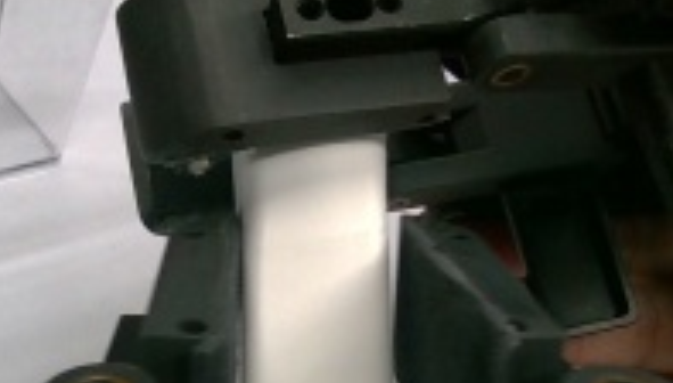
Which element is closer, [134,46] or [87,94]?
[134,46]

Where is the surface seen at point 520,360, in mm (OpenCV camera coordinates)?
(18, 17, 75)

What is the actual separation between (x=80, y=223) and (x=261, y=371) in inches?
7.23

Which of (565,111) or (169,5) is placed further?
(565,111)

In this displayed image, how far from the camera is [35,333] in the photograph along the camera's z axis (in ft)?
0.69

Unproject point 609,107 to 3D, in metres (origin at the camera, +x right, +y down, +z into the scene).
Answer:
(0.050, -0.015, 0.146)

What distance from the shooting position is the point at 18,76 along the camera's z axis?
0.23 m

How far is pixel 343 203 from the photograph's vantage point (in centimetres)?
9.8

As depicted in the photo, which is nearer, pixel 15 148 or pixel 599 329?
pixel 599 329

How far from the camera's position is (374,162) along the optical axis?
0.10 metres

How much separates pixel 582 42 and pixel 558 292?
0.06 meters

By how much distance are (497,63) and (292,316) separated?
0.139 feet

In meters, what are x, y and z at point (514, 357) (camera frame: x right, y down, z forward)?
(0.018, 0.017, 0.075)

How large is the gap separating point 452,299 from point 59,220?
0.20 m

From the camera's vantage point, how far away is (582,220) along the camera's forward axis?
152 millimetres

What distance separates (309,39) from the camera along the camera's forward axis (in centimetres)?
8.1

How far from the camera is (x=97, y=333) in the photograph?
0.724 ft

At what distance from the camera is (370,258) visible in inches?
3.78

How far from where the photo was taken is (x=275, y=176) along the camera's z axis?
9.7 cm

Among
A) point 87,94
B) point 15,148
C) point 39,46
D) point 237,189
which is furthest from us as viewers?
point 87,94

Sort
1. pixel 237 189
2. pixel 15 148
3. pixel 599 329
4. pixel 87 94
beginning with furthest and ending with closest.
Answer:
pixel 87 94 → pixel 15 148 → pixel 599 329 → pixel 237 189

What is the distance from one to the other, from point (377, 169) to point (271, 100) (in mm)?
25
